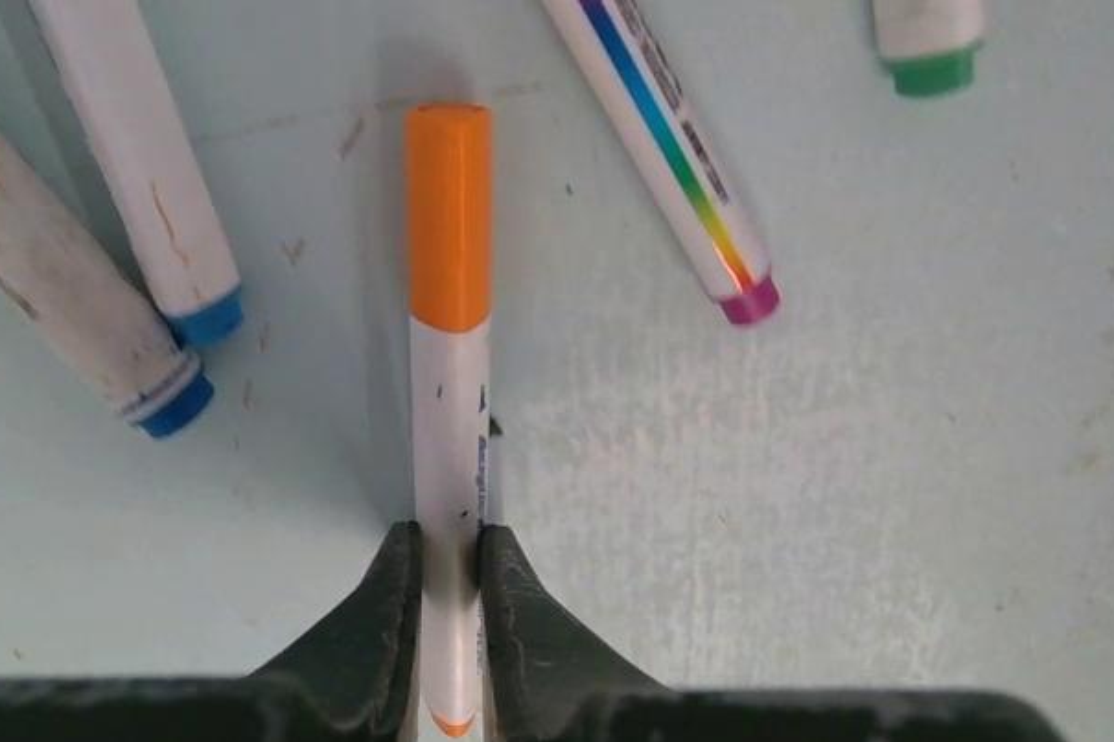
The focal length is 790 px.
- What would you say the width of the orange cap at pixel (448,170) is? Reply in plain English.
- Something like 1.2 centimeters.
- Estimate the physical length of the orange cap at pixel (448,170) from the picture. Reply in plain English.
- About 3.1 centimeters, I think.
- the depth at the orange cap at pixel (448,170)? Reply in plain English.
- The camera is 10.6 centimeters from the orange cap at pixel (448,170).
